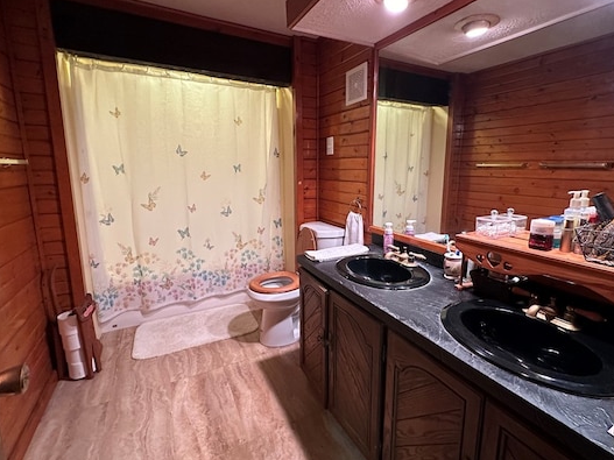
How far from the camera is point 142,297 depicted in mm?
2600

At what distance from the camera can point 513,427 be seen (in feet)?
2.39

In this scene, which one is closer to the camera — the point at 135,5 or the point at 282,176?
the point at 135,5

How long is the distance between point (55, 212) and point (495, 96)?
8.38ft

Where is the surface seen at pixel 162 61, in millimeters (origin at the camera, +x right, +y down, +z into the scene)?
(-997, -1179, 2141)

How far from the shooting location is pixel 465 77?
1.41m

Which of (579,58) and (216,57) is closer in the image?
(579,58)

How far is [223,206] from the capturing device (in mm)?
2681

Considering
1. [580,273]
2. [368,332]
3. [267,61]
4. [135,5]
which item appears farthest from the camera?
[267,61]

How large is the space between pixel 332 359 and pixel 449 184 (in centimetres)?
108

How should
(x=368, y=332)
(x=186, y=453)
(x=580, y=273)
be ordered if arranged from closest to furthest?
1. (x=580, y=273)
2. (x=368, y=332)
3. (x=186, y=453)

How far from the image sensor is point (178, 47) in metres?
2.16

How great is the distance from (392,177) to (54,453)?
88.8 inches

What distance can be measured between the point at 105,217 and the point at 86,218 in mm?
114

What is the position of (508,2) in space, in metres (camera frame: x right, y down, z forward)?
(0.80, -0.90, 1.14)

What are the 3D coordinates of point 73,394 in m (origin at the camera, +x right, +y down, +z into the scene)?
(-1.35, 0.95, 1.94)

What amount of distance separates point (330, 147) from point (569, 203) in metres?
1.72

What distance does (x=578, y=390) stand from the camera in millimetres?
686

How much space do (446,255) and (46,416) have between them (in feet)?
7.34

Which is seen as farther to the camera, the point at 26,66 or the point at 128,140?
the point at 128,140

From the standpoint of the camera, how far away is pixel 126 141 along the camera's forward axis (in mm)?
2282

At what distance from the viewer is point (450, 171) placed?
1578 millimetres

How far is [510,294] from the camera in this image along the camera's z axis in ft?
3.65
